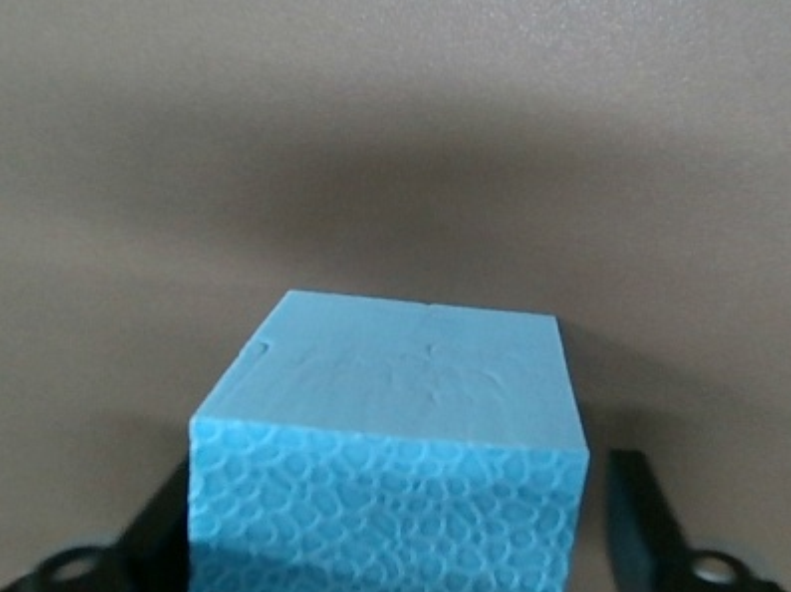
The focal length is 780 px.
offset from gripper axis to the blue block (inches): left: 0.0, up: 1.1
